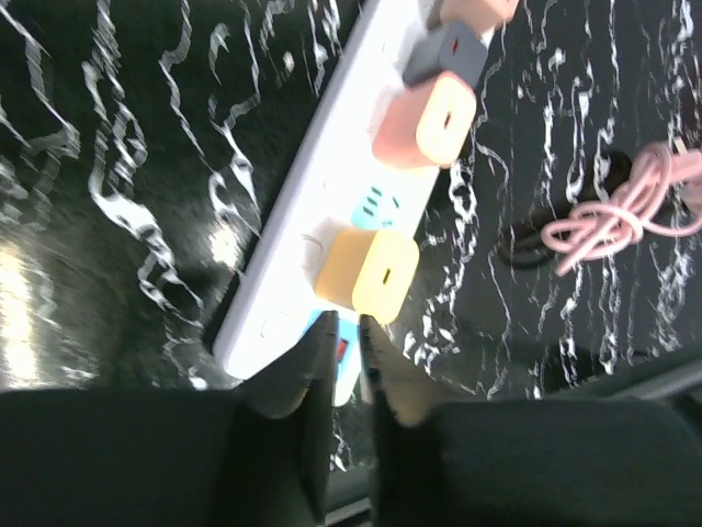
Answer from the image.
Now find how far the spot at pixel (567, 388) is from the spot at pixel (624, 340).
[1] 6.4 in
[2] 3.8 in
[3] 18.7 in
[4] 11.0 in
[2] 3.8 in
Out of the spot at pixel (557, 86) and the spot at pixel (624, 340), which one is the farther away?
[1] the spot at pixel (557, 86)
[2] the spot at pixel (624, 340)
[2] the spot at pixel (624, 340)
Distance between the spot at pixel (263, 87) and the spot at pixel (557, 86) please
[1] 9.9 in
[2] 20.4 in
[1] 9.9 in
